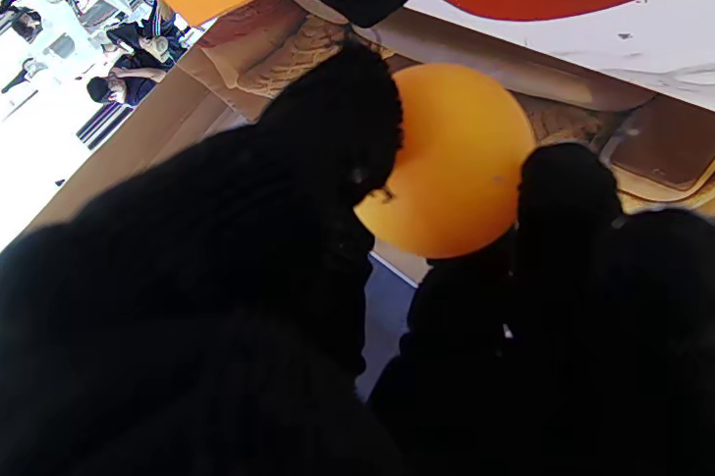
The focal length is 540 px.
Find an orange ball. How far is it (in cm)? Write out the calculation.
Pixel: (438, 213)
Edge pixels: (424, 256), (476, 71)
Apparent size = √((476 - 424)² + (256 - 71)²) = 192 px
True size ≈ 4.3 cm
Depth = focal length × true size / apparent size = 540 × 4.3 / 192 = 12.1 cm
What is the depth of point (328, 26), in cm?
92.5
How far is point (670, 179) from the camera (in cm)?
51.3
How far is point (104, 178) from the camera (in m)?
0.93
